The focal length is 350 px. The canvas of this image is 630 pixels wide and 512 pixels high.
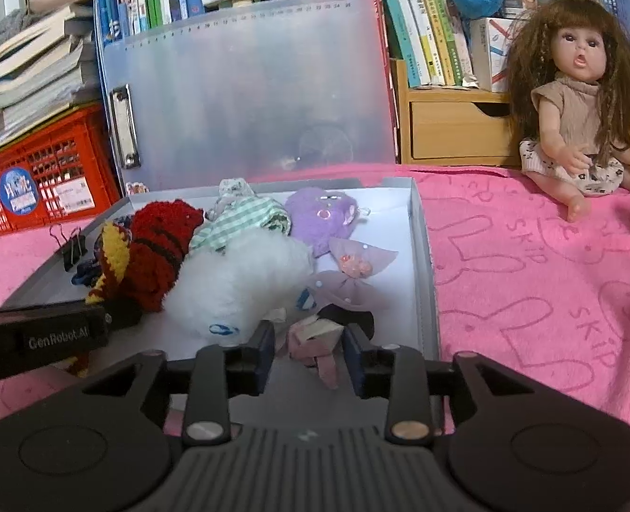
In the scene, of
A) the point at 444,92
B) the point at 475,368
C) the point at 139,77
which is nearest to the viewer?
the point at 475,368

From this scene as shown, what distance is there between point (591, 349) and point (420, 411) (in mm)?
168

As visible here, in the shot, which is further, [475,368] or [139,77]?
[139,77]

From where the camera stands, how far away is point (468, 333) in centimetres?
18.5

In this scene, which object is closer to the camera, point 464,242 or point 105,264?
point 105,264

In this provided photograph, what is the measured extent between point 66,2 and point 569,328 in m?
0.641

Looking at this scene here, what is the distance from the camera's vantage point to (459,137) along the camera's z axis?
15.12 inches

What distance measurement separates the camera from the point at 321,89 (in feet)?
1.173

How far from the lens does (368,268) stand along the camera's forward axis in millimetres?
221

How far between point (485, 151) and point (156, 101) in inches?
15.87

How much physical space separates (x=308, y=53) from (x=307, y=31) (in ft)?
0.085

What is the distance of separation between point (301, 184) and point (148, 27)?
0.934 ft

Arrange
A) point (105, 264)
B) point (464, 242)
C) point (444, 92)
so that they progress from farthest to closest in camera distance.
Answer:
point (444, 92) > point (464, 242) > point (105, 264)

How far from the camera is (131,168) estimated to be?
367 millimetres

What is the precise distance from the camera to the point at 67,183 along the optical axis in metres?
0.390

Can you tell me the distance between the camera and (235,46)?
33.4cm

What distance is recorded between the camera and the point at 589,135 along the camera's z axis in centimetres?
28.3

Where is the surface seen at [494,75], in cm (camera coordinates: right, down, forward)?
(22.2, -22.0, 35.0)

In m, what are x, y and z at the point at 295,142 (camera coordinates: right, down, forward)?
(-0.022, -0.129, 0.386)

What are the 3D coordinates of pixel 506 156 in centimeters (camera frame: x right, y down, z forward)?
(24.3, -12.3, 38.5)

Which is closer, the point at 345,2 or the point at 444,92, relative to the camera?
the point at 345,2

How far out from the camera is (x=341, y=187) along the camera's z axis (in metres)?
0.309

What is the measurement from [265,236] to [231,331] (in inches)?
2.46
